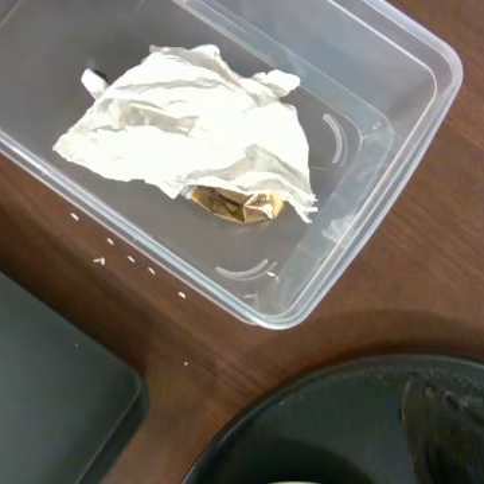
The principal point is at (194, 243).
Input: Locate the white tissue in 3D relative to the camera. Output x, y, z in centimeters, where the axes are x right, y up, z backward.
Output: (-0.5, 7.9, -29.3)
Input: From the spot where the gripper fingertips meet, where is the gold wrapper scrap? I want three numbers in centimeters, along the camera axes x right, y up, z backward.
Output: (3.5, 5.7, -20.5)
